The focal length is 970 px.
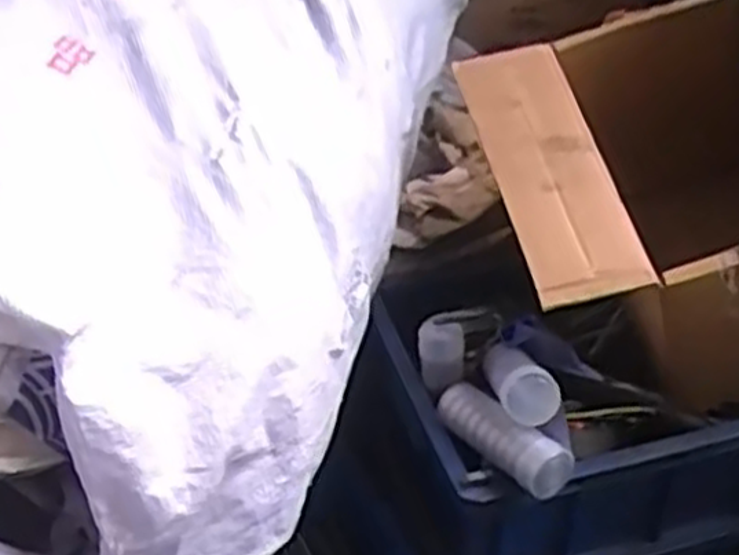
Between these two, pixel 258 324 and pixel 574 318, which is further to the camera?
pixel 574 318

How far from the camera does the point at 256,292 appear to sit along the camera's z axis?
0.721 meters

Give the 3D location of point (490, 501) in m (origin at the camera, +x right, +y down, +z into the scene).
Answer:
(0.097, 0.179, 0.752)

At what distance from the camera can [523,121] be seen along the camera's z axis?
859mm

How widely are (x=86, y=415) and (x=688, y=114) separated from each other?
2.207 feet

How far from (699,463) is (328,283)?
35.4cm

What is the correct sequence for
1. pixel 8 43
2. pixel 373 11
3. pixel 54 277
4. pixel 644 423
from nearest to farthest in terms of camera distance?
pixel 54 277 < pixel 8 43 < pixel 644 423 < pixel 373 11

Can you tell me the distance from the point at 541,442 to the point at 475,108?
1.073 ft

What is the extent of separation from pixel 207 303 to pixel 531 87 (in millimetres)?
375

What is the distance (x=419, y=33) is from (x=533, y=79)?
0.580ft

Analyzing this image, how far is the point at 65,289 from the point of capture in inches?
24.47

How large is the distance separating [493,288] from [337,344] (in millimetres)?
242

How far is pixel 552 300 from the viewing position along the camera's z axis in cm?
72.6

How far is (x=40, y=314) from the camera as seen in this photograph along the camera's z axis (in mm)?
605

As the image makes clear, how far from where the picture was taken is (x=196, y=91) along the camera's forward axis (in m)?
0.803

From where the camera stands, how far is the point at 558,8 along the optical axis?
63.07 inches

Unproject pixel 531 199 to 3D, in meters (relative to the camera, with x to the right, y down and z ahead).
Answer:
(0.133, -0.062, 0.794)

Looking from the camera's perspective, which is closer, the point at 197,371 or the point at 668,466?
the point at 197,371

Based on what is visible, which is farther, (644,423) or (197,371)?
(644,423)

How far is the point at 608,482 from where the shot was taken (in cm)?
78.8

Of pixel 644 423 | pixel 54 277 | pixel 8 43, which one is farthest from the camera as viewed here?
pixel 644 423

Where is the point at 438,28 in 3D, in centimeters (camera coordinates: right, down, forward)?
(7.4, -25.9, 106.3)

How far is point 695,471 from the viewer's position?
818 mm
